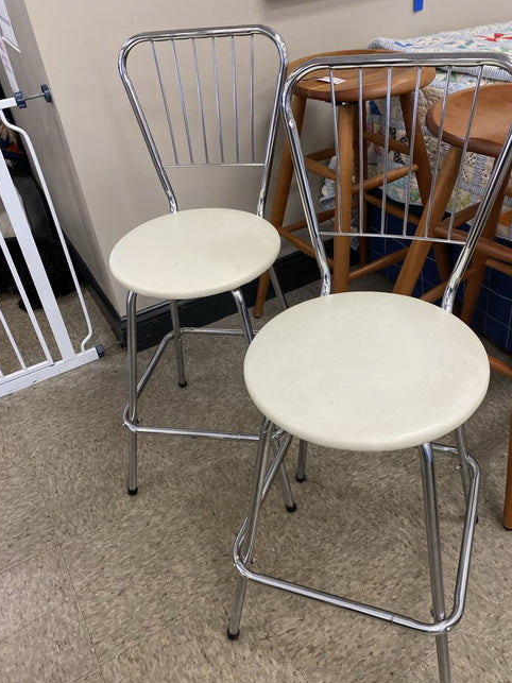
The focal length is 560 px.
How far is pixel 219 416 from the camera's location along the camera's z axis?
1730 millimetres

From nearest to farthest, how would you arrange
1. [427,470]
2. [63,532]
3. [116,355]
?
[427,470] < [63,532] < [116,355]

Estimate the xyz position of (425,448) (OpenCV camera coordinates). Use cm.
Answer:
(26, 16, 86)

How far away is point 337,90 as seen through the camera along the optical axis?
4.63 ft

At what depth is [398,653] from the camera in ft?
3.73

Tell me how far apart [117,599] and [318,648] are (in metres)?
0.47

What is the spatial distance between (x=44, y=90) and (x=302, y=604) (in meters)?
1.51

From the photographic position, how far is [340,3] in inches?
70.6

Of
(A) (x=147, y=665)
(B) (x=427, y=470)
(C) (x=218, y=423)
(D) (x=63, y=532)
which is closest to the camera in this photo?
(B) (x=427, y=470)

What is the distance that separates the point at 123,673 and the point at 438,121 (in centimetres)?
129

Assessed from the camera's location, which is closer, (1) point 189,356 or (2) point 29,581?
(2) point 29,581

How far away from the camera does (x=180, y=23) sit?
5.33 ft

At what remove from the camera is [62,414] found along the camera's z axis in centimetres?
180

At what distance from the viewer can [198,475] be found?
1561mm

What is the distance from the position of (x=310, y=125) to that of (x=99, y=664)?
171 cm

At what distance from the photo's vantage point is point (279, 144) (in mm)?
1933

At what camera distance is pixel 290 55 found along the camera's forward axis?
179 cm

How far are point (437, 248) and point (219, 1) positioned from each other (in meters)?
0.95

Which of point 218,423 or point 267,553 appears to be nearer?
point 267,553

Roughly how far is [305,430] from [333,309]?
0.31 m

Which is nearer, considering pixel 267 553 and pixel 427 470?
pixel 427 470

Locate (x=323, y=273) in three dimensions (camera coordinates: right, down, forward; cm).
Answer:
(13, -13, 111)

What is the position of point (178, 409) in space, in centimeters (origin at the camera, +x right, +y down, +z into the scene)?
(-24, 21, 178)
